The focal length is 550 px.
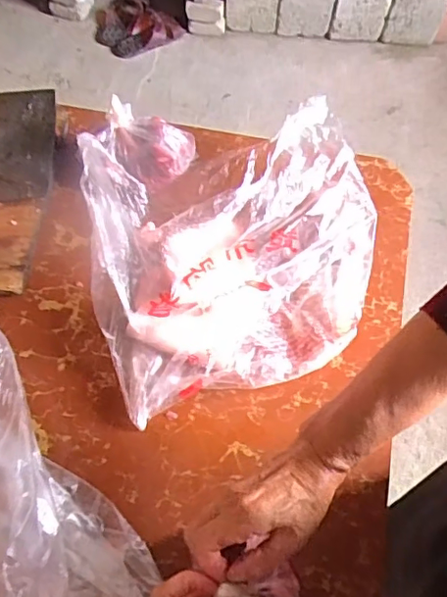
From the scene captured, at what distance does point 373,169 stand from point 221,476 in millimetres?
420

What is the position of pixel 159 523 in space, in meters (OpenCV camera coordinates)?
(-0.059, 0.206, 0.496)

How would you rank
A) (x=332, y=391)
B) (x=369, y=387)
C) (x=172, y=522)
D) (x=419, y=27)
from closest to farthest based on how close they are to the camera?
(x=369, y=387)
(x=172, y=522)
(x=332, y=391)
(x=419, y=27)

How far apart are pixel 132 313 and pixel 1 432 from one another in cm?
16.9

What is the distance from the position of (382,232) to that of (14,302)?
43.1 centimetres

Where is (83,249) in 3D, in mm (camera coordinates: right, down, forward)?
(-163, -57, 630)

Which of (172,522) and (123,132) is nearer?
(172,522)

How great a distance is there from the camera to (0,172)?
0.648 meters

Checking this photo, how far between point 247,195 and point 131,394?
23.5 cm

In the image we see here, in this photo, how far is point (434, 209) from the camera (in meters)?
1.435

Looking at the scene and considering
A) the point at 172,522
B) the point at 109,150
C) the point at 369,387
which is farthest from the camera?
the point at 109,150

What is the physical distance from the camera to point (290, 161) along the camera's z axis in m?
0.579

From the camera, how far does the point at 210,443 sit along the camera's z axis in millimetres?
531

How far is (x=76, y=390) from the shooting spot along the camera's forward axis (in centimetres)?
55.6

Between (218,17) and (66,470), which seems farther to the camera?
(218,17)

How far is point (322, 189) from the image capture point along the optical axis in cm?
59.3

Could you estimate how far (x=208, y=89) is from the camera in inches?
60.87

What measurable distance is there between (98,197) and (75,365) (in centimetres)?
17.5

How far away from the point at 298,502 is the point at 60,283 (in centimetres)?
36.6

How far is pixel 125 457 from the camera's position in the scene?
522 millimetres

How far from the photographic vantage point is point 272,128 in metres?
1.584

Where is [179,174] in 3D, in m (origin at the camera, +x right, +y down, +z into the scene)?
(-0.051, -0.146, 0.642)
